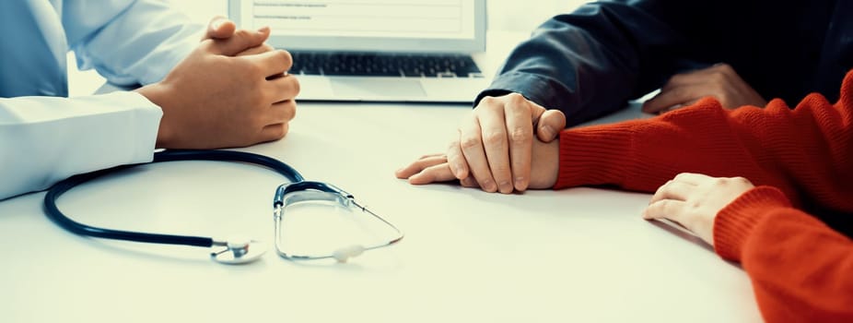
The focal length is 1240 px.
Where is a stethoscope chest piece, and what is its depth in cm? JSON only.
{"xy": [239, 251], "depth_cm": 105.0}
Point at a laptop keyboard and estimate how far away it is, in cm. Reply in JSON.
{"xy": [384, 64], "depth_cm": 175.9}
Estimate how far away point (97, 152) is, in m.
1.241
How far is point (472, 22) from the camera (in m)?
1.804
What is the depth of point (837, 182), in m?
1.285
